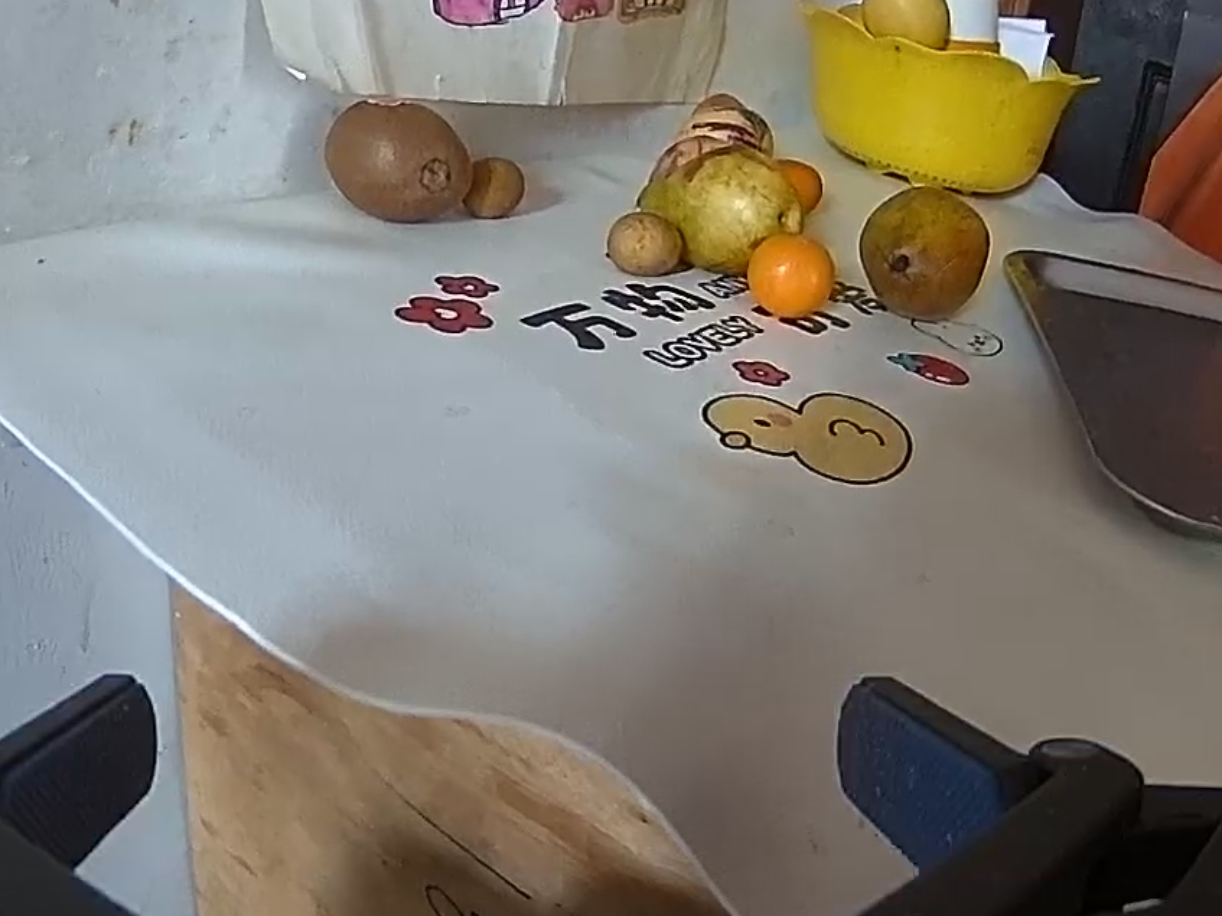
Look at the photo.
As the crow flies, the brown pear at x=924, y=250 to the kiwi at x=397, y=159 is 20.9 cm.
The real-world width of the kiwi is close to 6.0 cm.
In camera coordinates, the kiwi has a depth of 41.2 cm.
The estimated depth of the orange from the camera is 38.6 cm.
